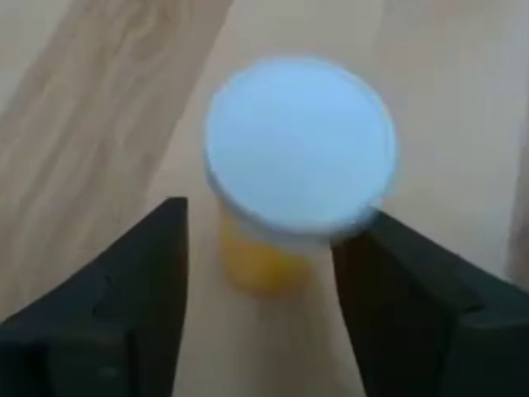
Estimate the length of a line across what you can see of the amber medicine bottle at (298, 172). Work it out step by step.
Actual size ≈ 2.7 cm
Opposite edges: (212, 186), (394, 158)
Size in pixels = √((394 − 212)² + (186 − 158)²) = 184 px
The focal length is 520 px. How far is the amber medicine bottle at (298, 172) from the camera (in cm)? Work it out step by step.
Depth = focal length × actual size / size in pixels = 520 × 2.7 / 184 = 7.6 cm
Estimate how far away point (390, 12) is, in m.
0.166
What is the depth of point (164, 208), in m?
0.098
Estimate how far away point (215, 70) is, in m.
0.156
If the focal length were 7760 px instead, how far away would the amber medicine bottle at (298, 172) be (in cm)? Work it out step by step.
Depth = focal length × actual size / size in pixels = 7760 × 2.7 / 184 = 113.9 cm
